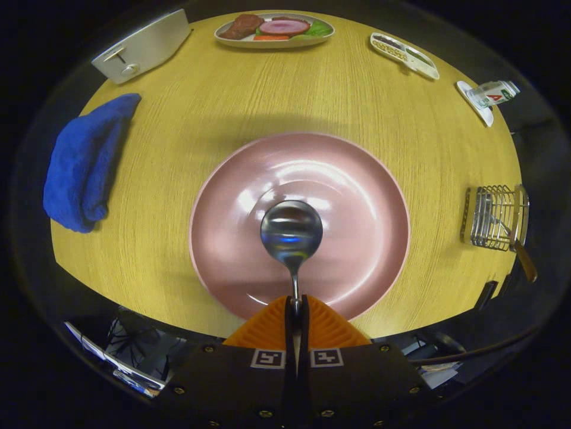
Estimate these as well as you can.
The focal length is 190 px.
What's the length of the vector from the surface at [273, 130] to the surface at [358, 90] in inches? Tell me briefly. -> roughly 5.6 inches
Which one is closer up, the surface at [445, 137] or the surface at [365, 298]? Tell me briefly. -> The surface at [365, 298] sits closer.
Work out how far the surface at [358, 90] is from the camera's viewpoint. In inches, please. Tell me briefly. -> That's 7.4 inches.
